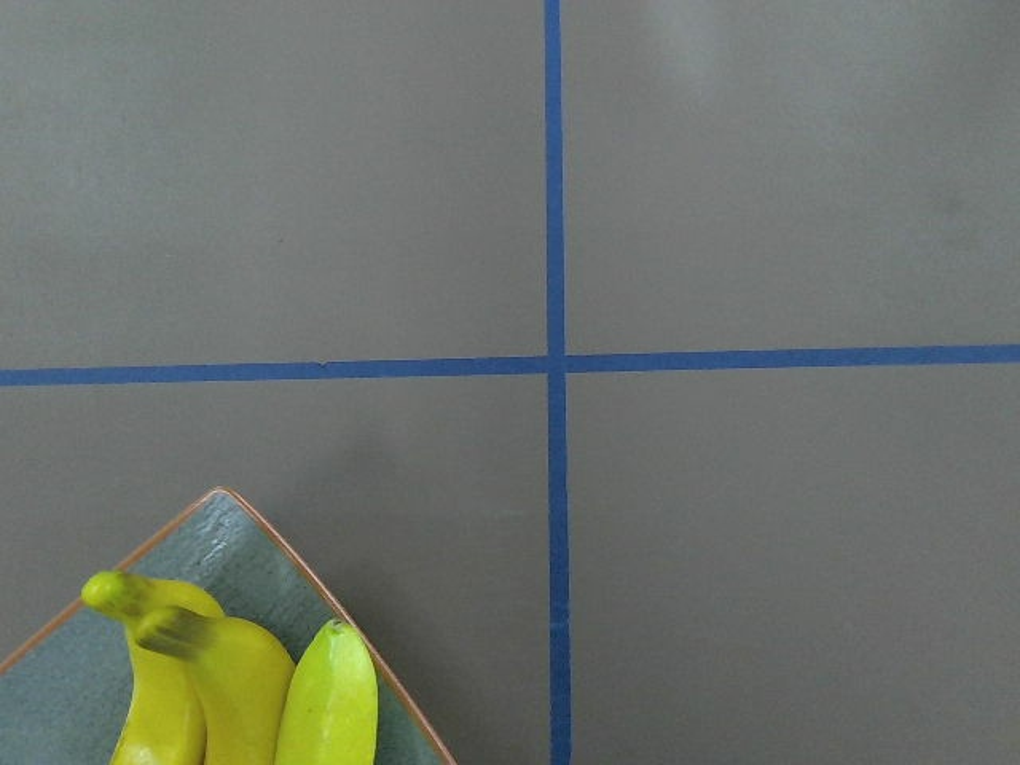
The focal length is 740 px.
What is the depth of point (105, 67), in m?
0.50
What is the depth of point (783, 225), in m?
0.42
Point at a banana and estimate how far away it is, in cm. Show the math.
Location: (330, 710)
Endpoints: (289, 690), (377, 696)
Apparent size = sqrt((377 - 289)**2 + (696 - 690)**2) = 88 px
True size ~ 3.6 cm
Distance from the camera = focal length * true size / apparent size = 740 * 3.6 / 88 = 30.3 cm
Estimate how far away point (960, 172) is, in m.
0.42
